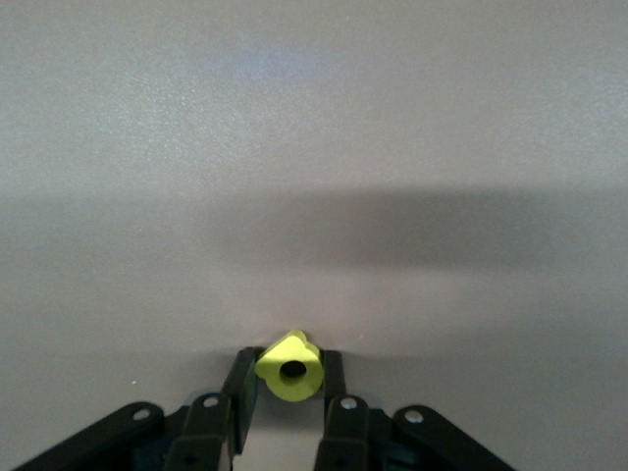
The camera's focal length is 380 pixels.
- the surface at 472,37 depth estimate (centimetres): 13.4
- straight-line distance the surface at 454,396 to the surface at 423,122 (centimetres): 11.1
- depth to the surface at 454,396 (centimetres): 15.6
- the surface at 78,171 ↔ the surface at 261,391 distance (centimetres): 11.8
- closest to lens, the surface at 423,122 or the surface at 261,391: surface at 423,122
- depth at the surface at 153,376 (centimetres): 16.4
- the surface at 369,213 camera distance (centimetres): 14.7
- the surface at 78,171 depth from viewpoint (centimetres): 15.2
